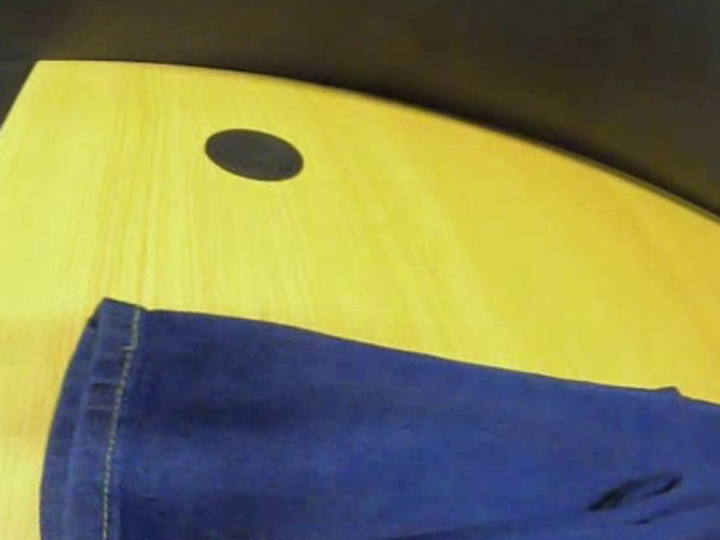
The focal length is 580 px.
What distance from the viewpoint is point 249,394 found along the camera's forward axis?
157mm

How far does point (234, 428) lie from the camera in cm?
14.7

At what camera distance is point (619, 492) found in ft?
0.643

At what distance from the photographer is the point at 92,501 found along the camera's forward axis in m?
0.118

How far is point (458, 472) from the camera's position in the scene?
174 mm

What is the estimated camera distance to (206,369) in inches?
6.21

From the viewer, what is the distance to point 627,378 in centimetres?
26.4
